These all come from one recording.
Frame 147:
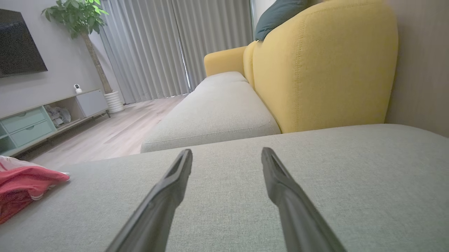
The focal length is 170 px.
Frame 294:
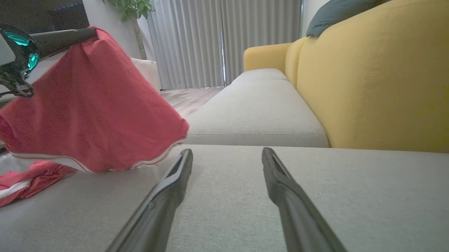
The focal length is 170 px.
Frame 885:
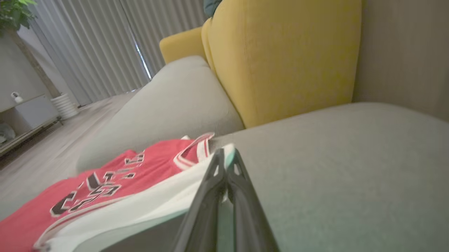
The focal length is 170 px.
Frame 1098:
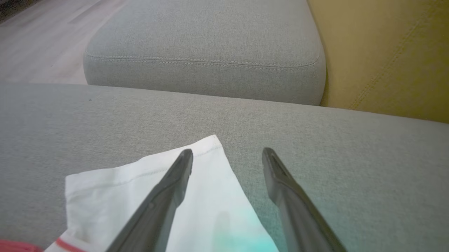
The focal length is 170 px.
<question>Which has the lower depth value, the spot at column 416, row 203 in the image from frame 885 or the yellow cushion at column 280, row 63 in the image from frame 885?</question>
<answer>the spot at column 416, row 203 in the image from frame 885</answer>
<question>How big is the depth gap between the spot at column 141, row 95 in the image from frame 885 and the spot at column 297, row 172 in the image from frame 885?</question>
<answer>about 0.73 metres</answer>
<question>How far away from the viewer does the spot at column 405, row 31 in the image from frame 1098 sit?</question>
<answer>about 0.22 metres</answer>
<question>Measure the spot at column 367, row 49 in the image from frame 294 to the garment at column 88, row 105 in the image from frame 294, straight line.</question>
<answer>about 0.58 metres</answer>
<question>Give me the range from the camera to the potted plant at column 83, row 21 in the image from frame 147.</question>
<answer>about 2.54 metres</answer>
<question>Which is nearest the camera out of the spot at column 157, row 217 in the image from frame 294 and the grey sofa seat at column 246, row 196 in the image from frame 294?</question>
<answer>the spot at column 157, row 217 in the image from frame 294</answer>
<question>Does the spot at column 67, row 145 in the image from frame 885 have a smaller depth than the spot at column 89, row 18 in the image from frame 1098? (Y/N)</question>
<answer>N</answer>
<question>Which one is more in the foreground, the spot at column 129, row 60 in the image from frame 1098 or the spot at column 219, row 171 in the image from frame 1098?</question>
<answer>the spot at column 219, row 171 in the image from frame 1098</answer>
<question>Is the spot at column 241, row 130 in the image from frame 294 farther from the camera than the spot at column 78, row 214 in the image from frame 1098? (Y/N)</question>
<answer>Y</answer>
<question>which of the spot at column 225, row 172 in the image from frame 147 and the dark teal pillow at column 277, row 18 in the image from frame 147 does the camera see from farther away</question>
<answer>the dark teal pillow at column 277, row 18 in the image from frame 147</answer>
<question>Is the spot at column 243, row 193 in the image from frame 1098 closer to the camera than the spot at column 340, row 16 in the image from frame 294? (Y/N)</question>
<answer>Y</answer>
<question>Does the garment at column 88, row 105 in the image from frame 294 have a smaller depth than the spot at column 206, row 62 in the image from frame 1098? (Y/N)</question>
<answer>Y</answer>
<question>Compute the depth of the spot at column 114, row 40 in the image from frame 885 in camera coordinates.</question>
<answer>about 3.01 metres</answer>
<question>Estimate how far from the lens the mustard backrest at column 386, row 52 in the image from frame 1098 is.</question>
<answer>about 0.25 metres</answer>
